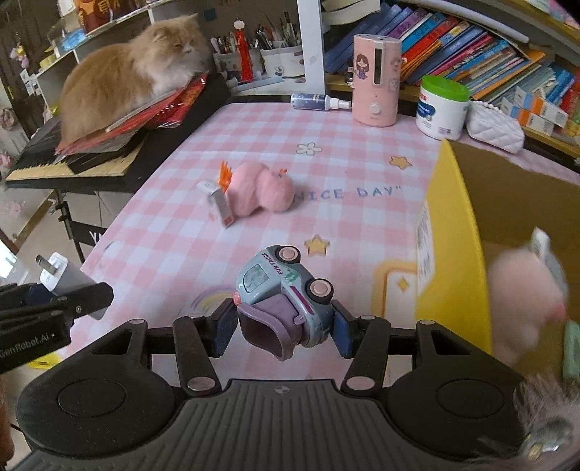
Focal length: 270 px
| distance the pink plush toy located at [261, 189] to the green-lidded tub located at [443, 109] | 33.7 centimeters. |
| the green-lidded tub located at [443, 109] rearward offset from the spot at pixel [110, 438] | 31.7 centimeters. |
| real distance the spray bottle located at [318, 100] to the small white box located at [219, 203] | 32.8 centimeters. |
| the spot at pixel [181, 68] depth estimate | 47.1 centimeters. |
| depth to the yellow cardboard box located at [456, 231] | 15.5 centimeters. |
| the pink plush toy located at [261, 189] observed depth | 29.4 centimeters. |
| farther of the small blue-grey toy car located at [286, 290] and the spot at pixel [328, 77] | The spot at pixel [328, 77]. |
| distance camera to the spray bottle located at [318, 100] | 47.1 centimeters. |
